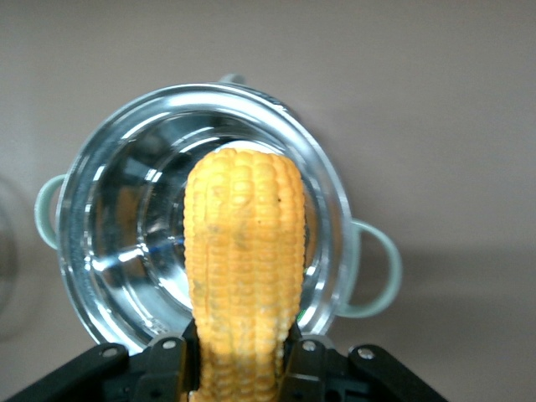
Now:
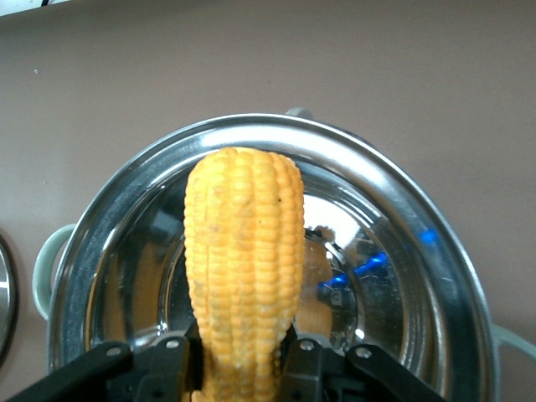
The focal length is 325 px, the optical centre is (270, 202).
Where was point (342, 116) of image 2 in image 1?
[274, 72]
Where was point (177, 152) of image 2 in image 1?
[141, 114]
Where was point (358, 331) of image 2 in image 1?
hidden
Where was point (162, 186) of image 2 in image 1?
[130, 140]
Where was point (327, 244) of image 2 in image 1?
hidden
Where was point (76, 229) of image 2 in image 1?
[68, 178]
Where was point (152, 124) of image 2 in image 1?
[109, 82]
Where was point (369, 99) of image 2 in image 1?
[296, 57]
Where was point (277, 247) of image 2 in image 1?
moved
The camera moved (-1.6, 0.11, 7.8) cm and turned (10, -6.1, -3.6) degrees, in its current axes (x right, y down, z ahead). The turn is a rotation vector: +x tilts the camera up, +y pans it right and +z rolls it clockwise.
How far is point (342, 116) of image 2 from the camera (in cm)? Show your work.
Same point in image 1: (274, 72)
Lens distortion: small
With the camera's turn undone = (274, 72) rotated by (-10, 6.1, 3.6) degrees = (314, 135)
Parallax in x = 314 − 342 = -28 px
Pixels from centre = 314 − 270 = 44 px
Depth = (focal length × move right − pixels from centre × move ahead) ÷ parallax = (325 × (-1.6) − 44 × 7.8) ÷ (-28) = (-520 − 343.2) ÷ (-28) = -863.2 ÷ (-28) = 30.8 cm
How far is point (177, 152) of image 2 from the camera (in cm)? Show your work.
Same point in image 1: (141, 114)
Lens distortion: small
With the camera's turn undone = (141, 114) rotated by (-10, 6.1, 3.6) degrees = (187, 168)
Parallax in y = 168 − 152 = 16 px
Pixels from centre = 168 − 202 = -34 px
Depth = (focal length × move down − pixels from centre × move ahead) ÷ parallax = (325 × 0.11 − (-34) × 7.8) ÷ 16 = (35.75 − (-265.2)) ÷ 16 = 300.95 ÷ 16 = 18.8 cm
